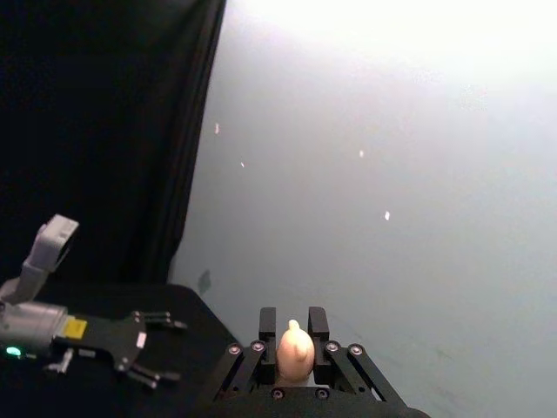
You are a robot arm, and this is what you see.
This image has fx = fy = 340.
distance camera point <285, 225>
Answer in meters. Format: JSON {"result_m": 0.677}
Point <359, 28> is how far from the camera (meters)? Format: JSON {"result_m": 0.579}
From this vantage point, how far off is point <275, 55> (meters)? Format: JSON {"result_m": 0.775}
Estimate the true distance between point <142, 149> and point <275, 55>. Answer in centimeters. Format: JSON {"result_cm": 46.8}
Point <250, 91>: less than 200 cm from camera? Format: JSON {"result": true}
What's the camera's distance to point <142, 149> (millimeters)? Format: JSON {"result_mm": 978}
